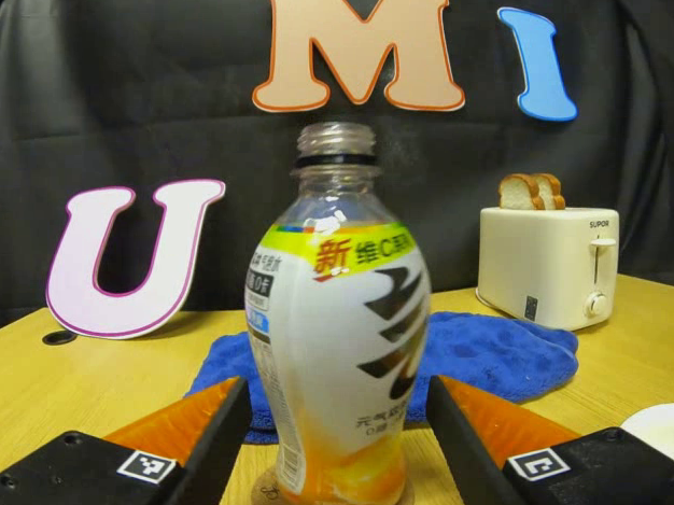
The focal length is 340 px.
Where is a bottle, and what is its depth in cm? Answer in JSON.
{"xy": [337, 283], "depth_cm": 8.9}
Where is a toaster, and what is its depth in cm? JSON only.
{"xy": [548, 248], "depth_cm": 32.1}
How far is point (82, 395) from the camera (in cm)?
22.4
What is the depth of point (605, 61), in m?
0.54
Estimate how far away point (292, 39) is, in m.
0.44
